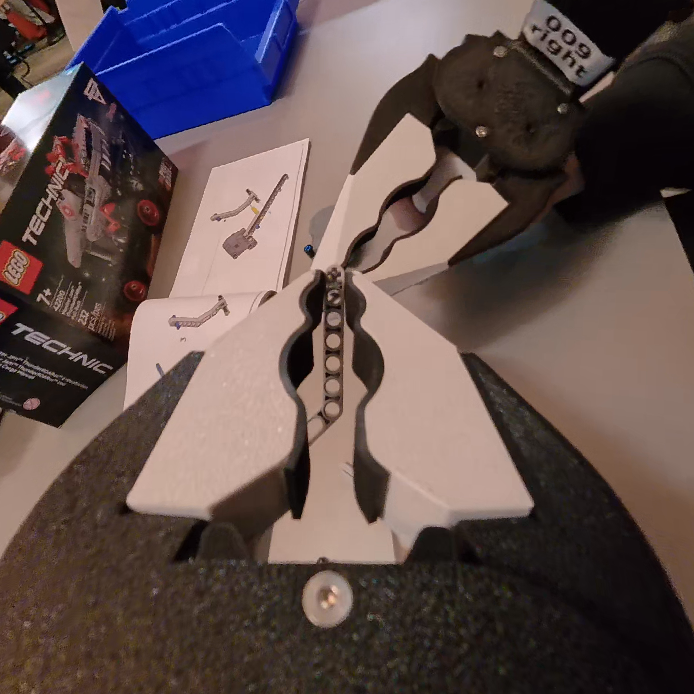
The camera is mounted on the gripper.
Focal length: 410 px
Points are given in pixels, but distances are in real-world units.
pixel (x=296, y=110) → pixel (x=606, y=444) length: 44 cm
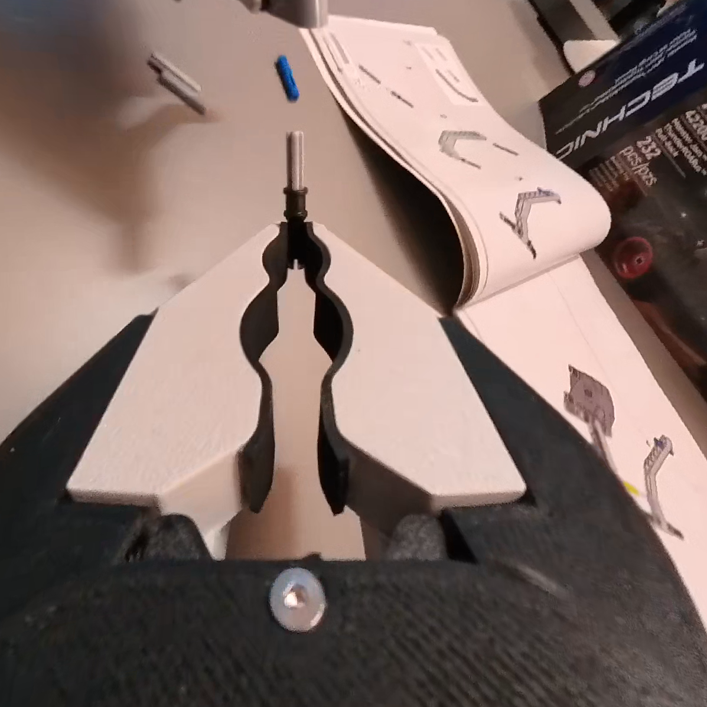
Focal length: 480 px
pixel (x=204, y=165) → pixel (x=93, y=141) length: 4 cm
